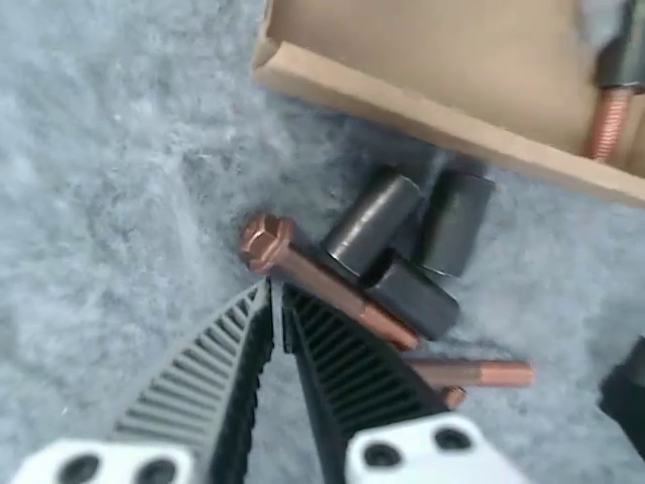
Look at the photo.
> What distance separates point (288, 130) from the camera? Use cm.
14.5cm.
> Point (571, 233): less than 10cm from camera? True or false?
False.
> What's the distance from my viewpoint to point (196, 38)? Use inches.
5.4in.
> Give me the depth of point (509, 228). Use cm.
16.8cm.
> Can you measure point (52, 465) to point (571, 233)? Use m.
0.175m.
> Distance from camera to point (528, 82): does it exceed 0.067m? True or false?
True.
